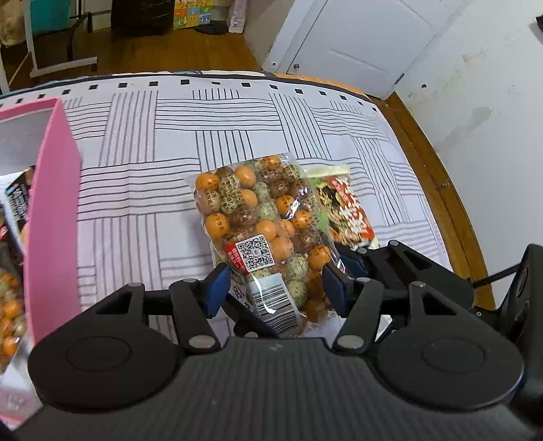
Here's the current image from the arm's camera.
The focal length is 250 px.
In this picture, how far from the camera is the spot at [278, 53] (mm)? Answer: About 1144 mm
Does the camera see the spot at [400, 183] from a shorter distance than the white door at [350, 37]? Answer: Yes
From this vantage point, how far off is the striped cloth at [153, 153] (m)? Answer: About 0.296 m
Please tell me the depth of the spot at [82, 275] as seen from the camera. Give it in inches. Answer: About 8.0 in
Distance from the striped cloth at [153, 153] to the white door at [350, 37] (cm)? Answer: About 132.0 cm
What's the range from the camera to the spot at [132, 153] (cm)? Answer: About 28.5 cm
